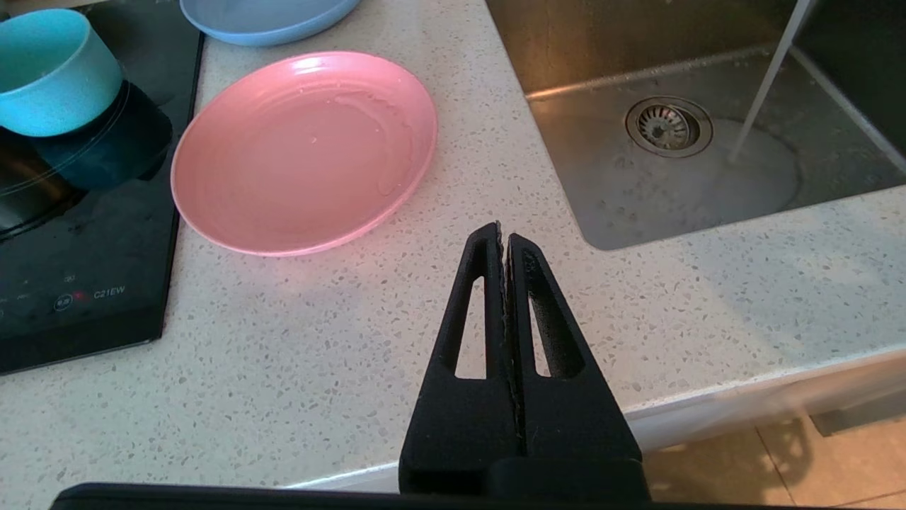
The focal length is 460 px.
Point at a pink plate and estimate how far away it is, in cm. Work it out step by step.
Position in the image: (305, 151)
Endpoints: (178, 209), (432, 100)
Span in pixels = sqrt((432 - 178)^2 + (209 - 100)^2) = 276 px
Physical span: about 19.8 cm
Depth = focal length * physical span / span in pixels = 460 * 19.8 / 276 = 33.0 cm
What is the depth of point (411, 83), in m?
0.363
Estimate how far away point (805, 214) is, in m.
0.307
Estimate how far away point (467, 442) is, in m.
0.077
